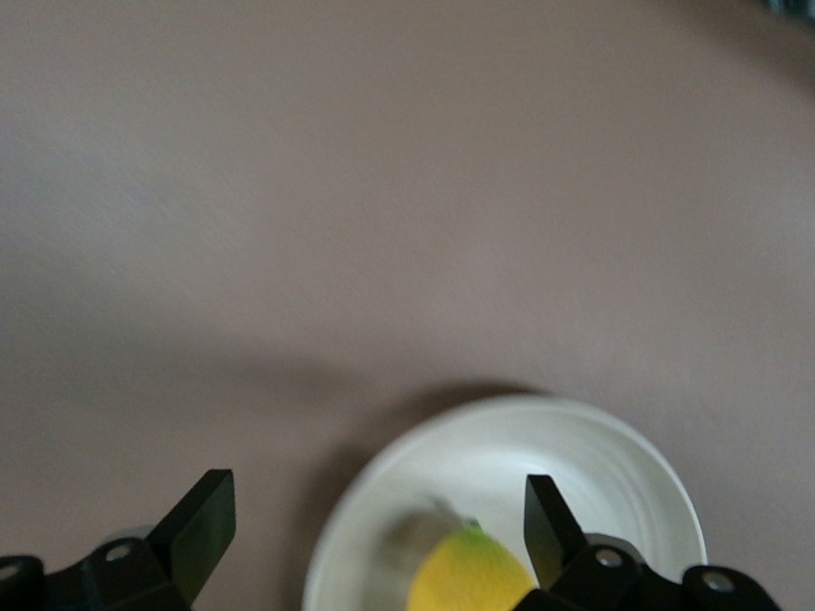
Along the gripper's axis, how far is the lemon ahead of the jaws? approx. 41 mm
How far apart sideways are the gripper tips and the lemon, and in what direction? 36 mm right
